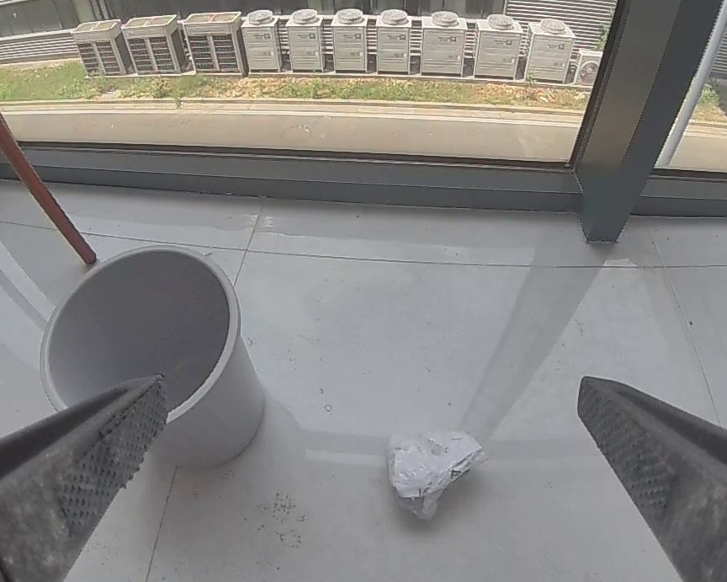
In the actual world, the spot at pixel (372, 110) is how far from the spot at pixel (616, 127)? approximately 44.6 centimetres
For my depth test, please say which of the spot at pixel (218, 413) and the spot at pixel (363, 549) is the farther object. the spot at pixel (363, 549)
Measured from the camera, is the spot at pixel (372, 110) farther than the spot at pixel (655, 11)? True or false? true
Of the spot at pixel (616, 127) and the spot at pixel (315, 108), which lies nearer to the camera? the spot at pixel (616, 127)
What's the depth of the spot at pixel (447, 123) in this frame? approximately 78.4 centimetres
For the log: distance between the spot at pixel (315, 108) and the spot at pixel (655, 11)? approximately 61.4 centimetres
